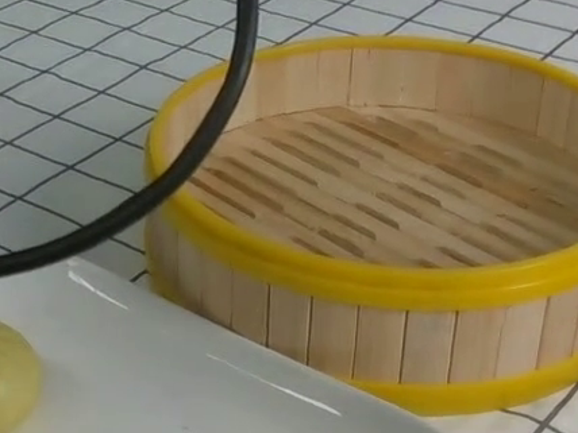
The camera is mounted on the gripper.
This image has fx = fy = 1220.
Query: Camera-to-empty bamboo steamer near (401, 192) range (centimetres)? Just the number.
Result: 58.6
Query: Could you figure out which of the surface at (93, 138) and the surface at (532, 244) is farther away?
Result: surface at (93, 138)
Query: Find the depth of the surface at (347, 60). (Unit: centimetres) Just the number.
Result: 63.3
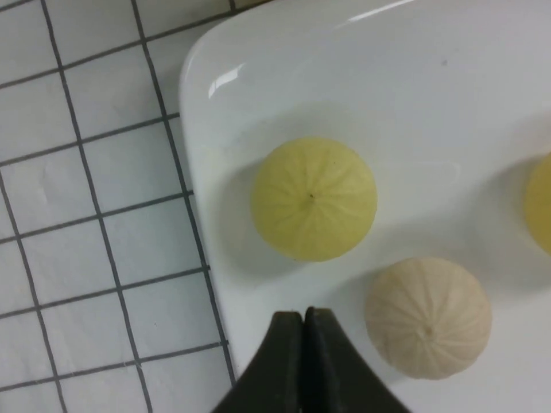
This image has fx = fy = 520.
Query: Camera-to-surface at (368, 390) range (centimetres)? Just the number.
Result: 8.2
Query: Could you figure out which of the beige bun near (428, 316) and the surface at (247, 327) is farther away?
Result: surface at (247, 327)
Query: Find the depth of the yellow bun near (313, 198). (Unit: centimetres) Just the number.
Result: 20.5
